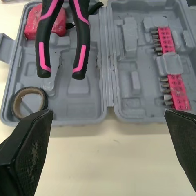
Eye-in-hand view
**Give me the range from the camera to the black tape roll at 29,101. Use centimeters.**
19.0 cm.

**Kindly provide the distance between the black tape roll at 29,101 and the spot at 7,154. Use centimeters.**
14.3 cm.

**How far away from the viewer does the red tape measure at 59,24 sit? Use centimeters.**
22.8 cm.

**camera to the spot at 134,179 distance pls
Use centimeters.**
16.4 cm.

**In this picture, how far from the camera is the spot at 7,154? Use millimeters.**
56 mm.

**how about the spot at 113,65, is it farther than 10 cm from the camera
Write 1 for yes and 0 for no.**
1

